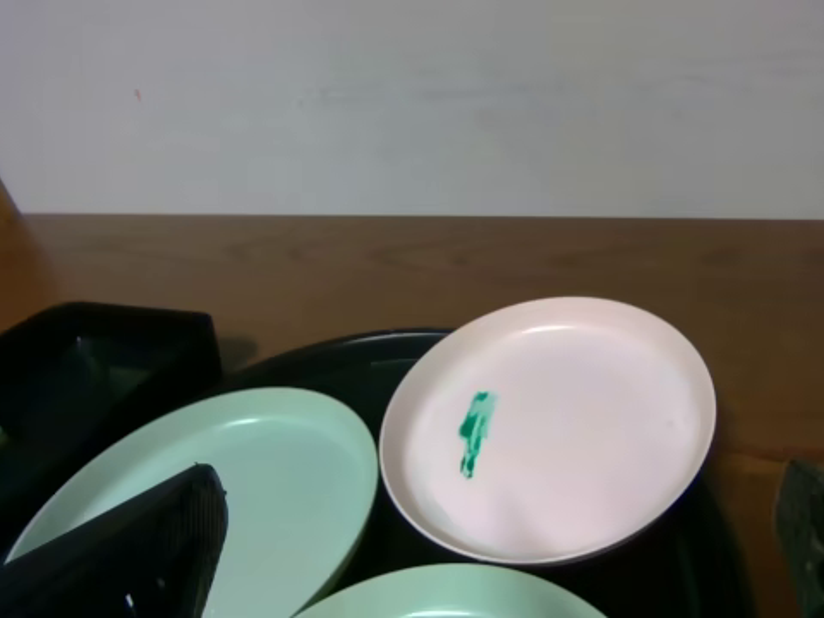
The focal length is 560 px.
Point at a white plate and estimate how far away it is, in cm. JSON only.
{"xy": [591, 371], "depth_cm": 33.7}
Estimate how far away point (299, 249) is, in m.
0.62
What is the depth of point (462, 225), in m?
0.62
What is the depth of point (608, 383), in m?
0.33
